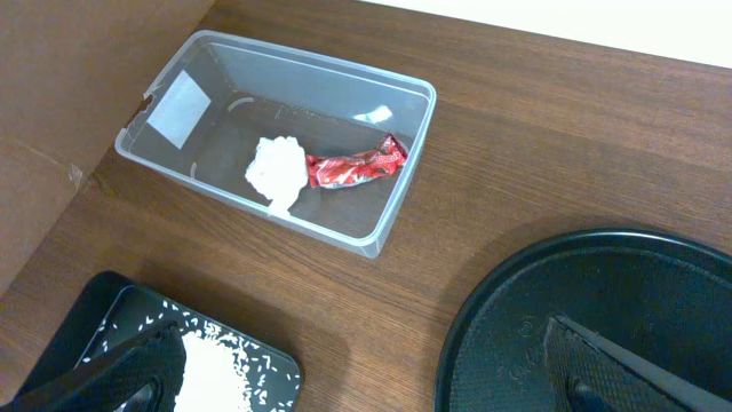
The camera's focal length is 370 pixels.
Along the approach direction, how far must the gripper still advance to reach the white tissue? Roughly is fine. 344 millimetres
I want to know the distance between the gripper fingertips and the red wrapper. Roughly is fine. 349 millimetres
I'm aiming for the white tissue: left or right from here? left
